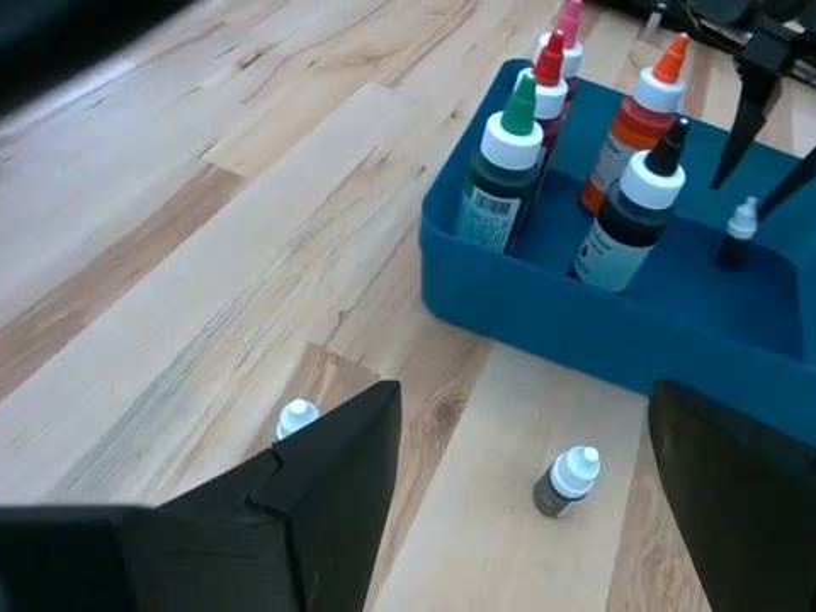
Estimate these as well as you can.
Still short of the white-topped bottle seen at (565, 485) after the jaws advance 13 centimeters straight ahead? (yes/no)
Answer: no
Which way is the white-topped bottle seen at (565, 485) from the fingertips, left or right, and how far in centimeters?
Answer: 2.5 right
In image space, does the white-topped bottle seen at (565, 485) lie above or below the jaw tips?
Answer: below
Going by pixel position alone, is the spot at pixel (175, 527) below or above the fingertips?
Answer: below
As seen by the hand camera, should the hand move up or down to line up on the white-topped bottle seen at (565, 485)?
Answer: down
